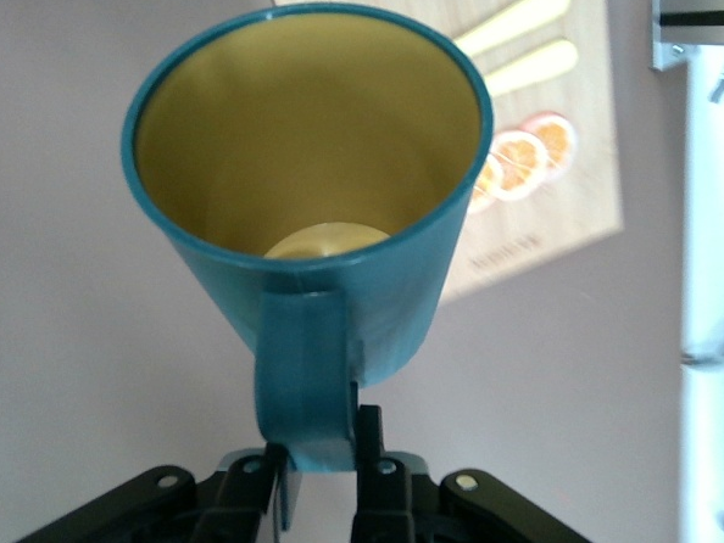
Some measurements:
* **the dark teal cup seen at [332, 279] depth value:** 10 centimeters
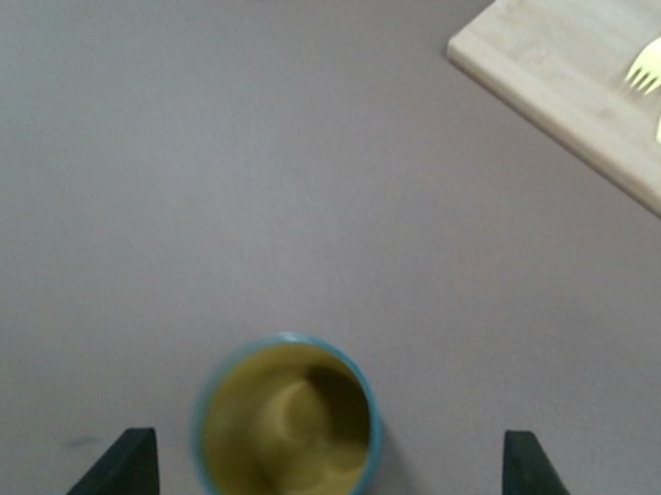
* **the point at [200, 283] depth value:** 39 centimeters
